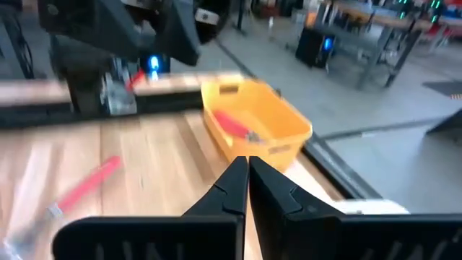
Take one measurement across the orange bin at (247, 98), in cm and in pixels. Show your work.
Physical size ≈ 22.5 cm
Edge pixels: (204, 84), (292, 161)
Apparent size = √((292 − 204)² + (161 − 84)²) = 117 px
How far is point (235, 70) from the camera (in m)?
2.867
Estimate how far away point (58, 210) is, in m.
0.296
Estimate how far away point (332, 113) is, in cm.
236.3
